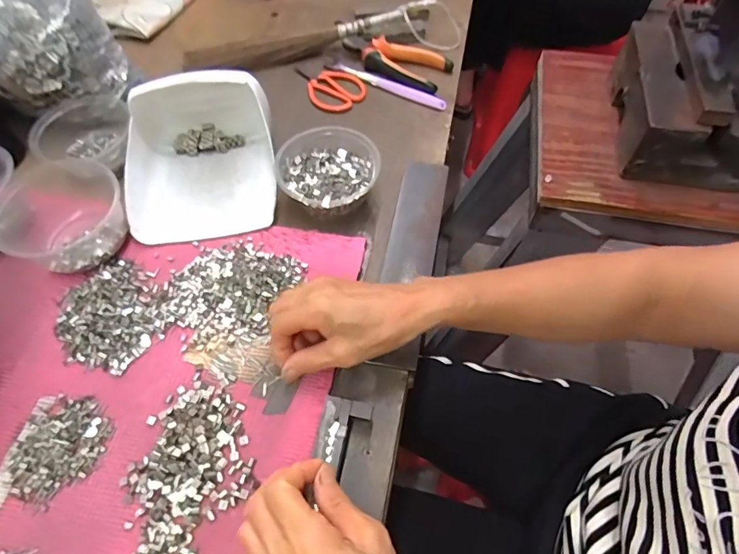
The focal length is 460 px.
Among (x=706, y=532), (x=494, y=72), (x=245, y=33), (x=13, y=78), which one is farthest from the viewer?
(x=494, y=72)

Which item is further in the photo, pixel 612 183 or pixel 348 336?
pixel 612 183

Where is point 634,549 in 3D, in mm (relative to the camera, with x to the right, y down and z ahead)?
(179, 184, 312)

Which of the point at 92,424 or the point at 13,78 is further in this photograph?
the point at 13,78

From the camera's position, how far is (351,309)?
34.1cm

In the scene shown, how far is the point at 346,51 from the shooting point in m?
0.635

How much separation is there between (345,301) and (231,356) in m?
0.132

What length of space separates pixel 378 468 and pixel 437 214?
25.9 cm

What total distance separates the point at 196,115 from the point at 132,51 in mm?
247

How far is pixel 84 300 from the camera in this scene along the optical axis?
0.420 metres

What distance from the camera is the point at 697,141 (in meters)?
0.509

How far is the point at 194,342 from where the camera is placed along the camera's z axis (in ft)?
1.363

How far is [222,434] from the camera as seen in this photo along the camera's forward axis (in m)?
0.369

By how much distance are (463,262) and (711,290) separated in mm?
974

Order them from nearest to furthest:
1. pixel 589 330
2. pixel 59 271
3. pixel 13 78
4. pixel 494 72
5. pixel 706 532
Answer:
pixel 706 532
pixel 589 330
pixel 59 271
pixel 13 78
pixel 494 72

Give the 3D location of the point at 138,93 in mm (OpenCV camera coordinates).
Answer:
(-240, -191, 482)

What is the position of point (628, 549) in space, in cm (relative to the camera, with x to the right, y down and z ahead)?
(17.9, 18.8, 32.0)

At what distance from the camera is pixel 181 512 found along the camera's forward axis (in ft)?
1.122

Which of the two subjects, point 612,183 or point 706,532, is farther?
point 612,183

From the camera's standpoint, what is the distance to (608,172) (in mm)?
572

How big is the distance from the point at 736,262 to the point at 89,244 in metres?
0.545

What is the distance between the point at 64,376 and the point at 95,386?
3.2 centimetres

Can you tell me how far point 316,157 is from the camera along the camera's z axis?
19.80 inches
